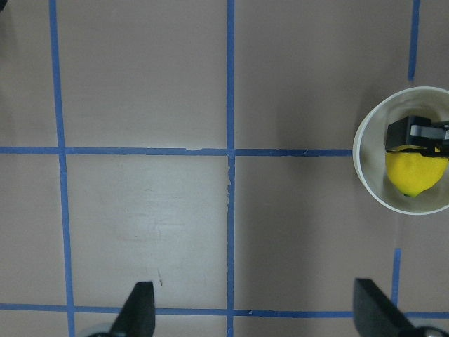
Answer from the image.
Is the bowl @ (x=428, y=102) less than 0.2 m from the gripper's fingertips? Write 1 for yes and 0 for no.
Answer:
0
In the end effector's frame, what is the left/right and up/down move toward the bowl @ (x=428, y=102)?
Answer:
right by 0.241 m, up by 0.114 m
